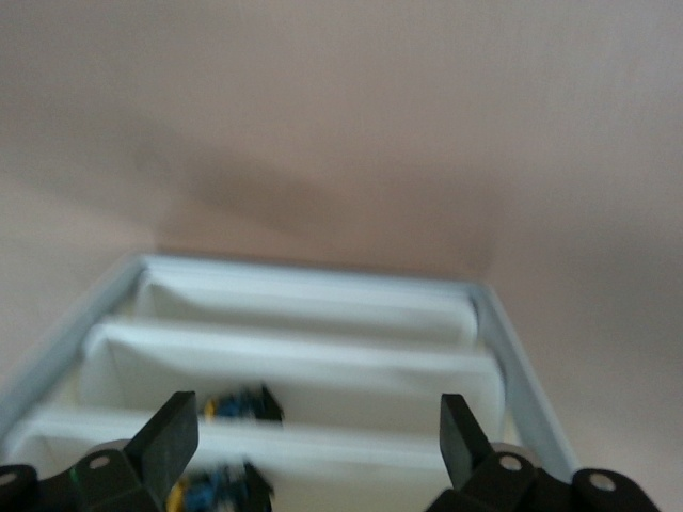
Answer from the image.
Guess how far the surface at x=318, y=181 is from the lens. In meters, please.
0.30 meters or so.
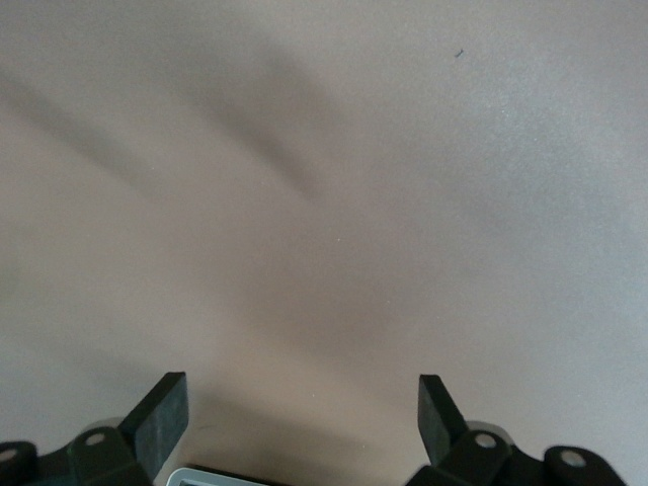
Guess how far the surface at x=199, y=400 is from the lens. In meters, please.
0.36 meters or so.
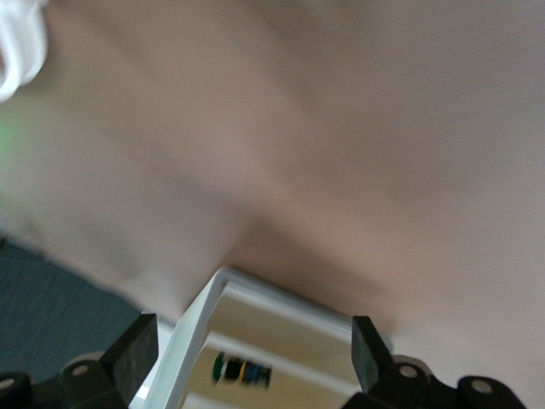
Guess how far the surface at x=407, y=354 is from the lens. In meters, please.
0.53 meters or so.
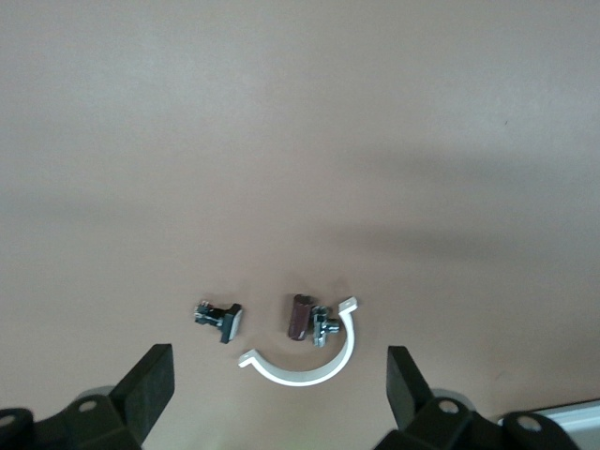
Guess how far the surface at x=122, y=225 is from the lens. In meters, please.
0.50 meters or so.
